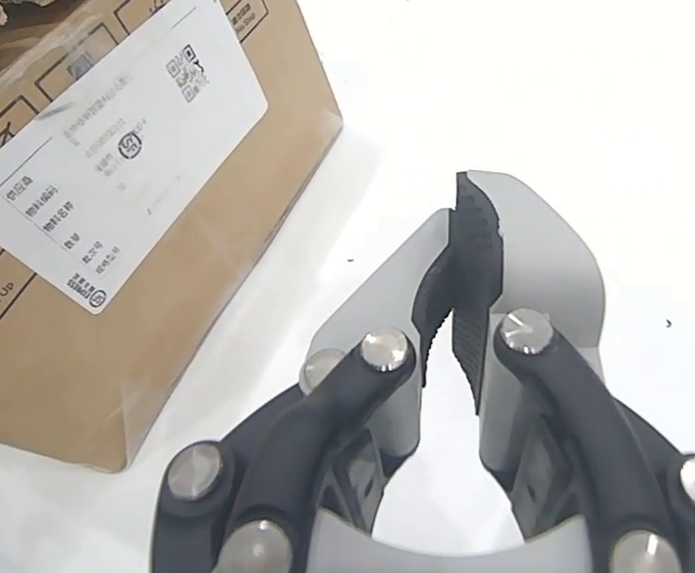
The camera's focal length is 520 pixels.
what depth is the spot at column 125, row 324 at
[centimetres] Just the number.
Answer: 25.1
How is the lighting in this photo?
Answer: Very bright, with the background washed out
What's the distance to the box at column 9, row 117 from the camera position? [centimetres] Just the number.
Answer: 18.0
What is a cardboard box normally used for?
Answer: Packing, storing or shipping things
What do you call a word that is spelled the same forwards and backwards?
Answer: It is called a palindrome.
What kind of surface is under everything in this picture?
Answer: Everything is over a plain, bright white surface.
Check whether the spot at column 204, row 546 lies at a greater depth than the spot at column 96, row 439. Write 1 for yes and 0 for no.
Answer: 0
